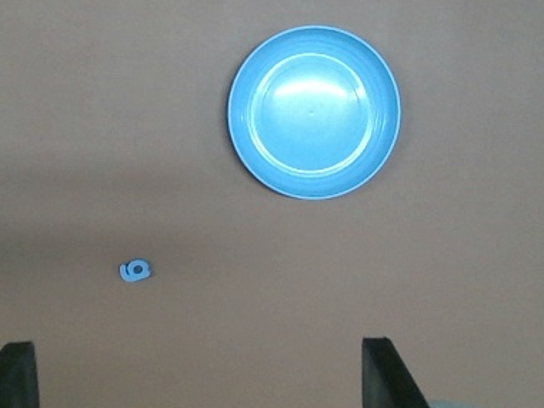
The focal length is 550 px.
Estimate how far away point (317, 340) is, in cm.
67.0
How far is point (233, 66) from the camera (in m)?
0.641
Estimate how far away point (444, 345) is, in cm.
67.8
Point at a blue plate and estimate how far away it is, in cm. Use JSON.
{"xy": [314, 109], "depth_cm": 64.1}
